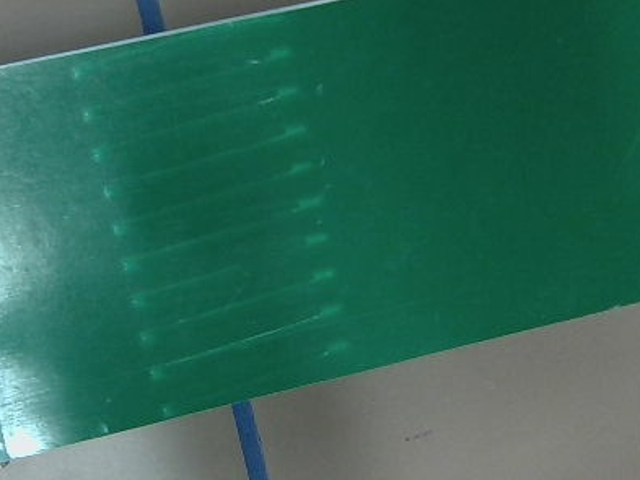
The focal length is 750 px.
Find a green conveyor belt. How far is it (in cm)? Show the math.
Pixel: (0, 264)
Opposite edges: (193, 29), (273, 391)
Apparent size = sqrt((273 - 193)^2 + (391 - 29)^2) = 371 px
Physical size: about 14.8 cm
Distance from the camera = focal length * physical size / apparent size = 750 * 14.8 / 371 = 29.9 cm
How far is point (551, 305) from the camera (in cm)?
31.8
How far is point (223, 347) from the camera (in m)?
0.303
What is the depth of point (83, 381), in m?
0.299
